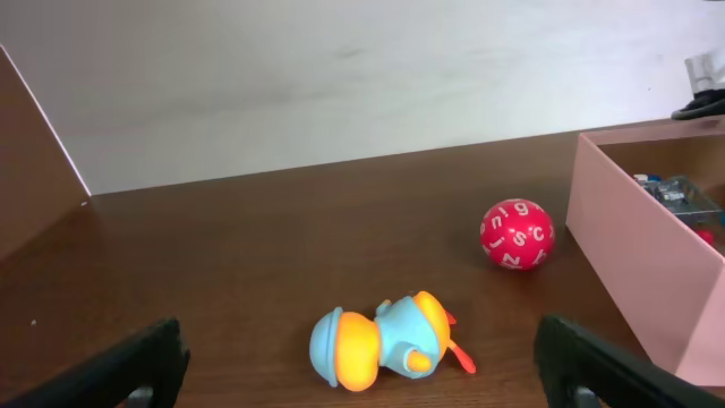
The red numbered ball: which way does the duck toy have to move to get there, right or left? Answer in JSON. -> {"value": "right"}
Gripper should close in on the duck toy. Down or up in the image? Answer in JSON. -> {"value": "down"}
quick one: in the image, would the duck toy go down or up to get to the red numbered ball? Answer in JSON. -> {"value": "up"}
